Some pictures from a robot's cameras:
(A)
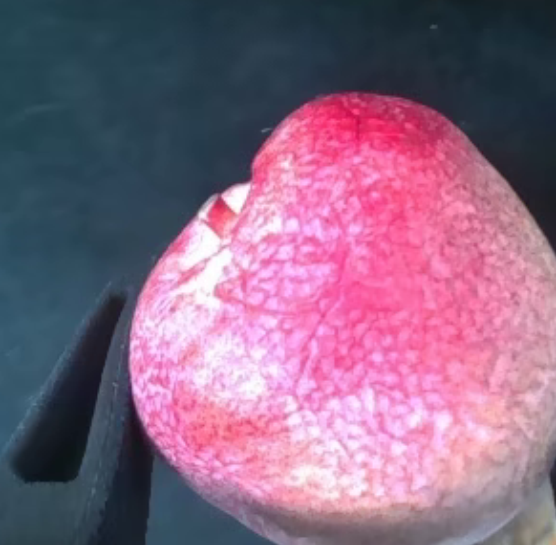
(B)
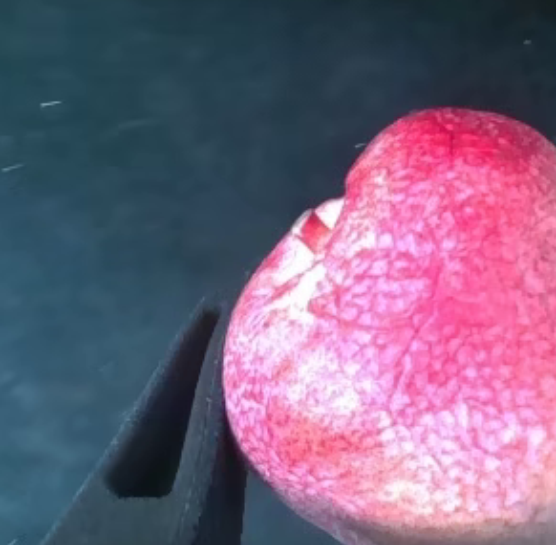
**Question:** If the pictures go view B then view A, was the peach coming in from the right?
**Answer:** yes

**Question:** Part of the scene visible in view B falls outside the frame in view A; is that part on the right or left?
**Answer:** left

